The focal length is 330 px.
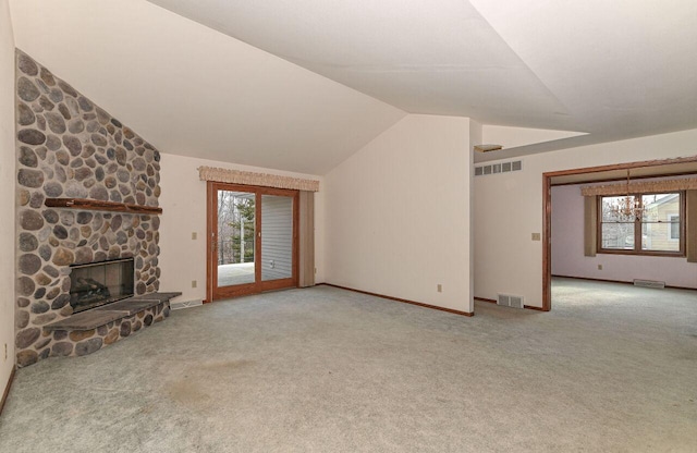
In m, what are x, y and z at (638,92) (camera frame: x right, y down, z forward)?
(2.36, -1.10, 2.69)

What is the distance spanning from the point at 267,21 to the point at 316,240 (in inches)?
177

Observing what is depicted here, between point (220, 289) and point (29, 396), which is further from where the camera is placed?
point (220, 289)

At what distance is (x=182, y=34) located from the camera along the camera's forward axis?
2971mm

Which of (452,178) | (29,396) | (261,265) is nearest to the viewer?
(29,396)

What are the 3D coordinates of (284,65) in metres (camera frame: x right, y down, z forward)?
(-0.69, -1.74, 3.59)

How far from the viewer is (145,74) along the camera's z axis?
11.0 ft

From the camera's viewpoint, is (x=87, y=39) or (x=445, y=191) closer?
(x=87, y=39)

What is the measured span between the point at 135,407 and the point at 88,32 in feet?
9.97

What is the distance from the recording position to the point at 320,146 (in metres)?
5.55

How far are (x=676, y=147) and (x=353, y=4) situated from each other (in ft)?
14.0

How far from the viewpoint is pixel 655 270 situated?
6734 mm

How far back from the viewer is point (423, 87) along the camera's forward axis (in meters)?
3.43

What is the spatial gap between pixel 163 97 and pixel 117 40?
786mm

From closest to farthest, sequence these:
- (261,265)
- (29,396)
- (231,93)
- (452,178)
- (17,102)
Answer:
1. (29,396)
2. (17,102)
3. (231,93)
4. (452,178)
5. (261,265)

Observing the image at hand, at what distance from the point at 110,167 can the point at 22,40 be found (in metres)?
1.37

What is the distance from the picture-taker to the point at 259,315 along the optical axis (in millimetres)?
4402

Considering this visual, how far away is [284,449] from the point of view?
5.82 feet

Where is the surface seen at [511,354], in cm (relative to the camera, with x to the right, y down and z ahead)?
(151, 119, 308)

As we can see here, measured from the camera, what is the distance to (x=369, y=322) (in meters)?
4.10

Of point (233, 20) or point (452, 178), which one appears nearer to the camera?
point (233, 20)

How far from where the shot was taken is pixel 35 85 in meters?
2.99

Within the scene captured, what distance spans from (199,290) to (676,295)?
26.4ft
